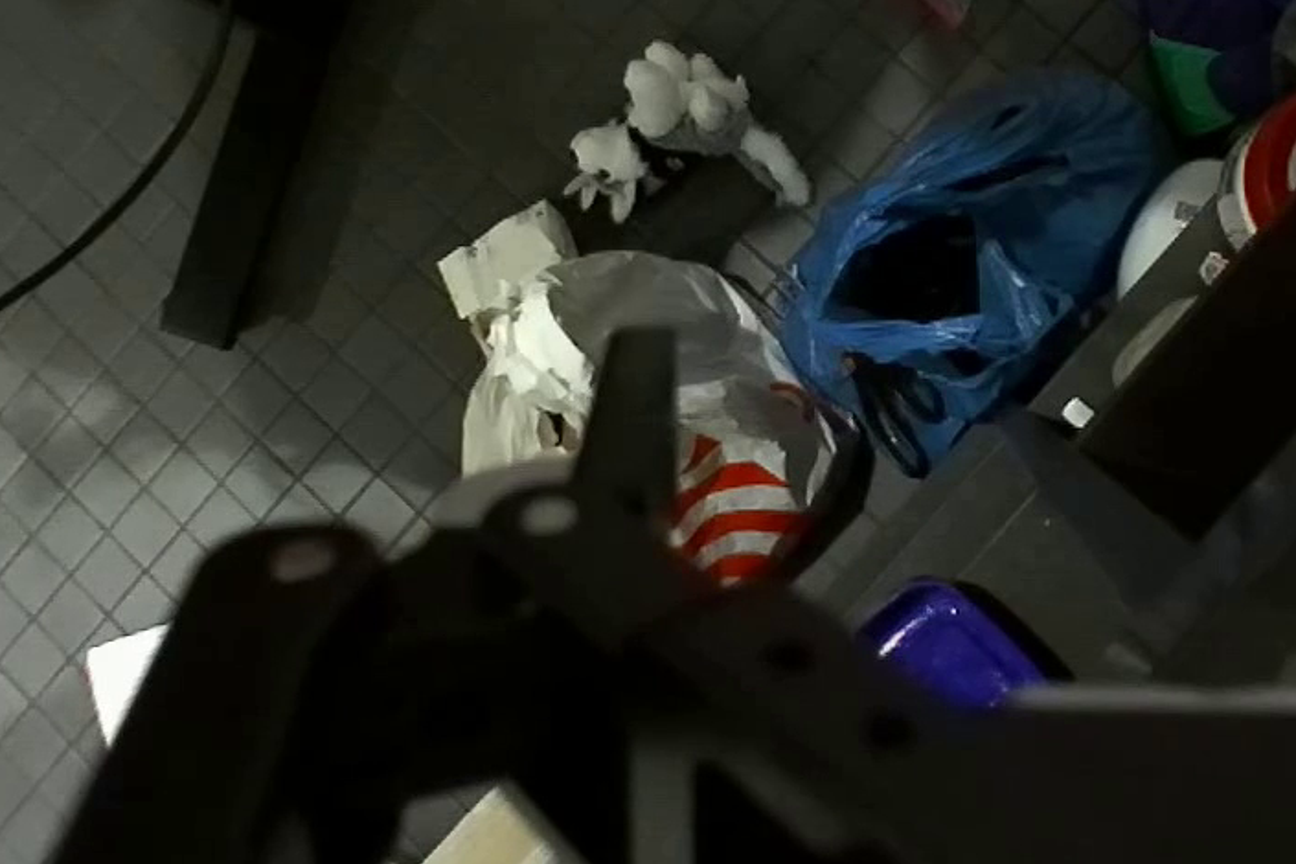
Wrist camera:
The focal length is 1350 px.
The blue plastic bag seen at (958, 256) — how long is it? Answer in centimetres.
32.8 cm

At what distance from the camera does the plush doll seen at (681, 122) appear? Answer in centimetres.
111.6 cm

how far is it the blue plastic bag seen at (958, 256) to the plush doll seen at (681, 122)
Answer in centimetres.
27.3 cm

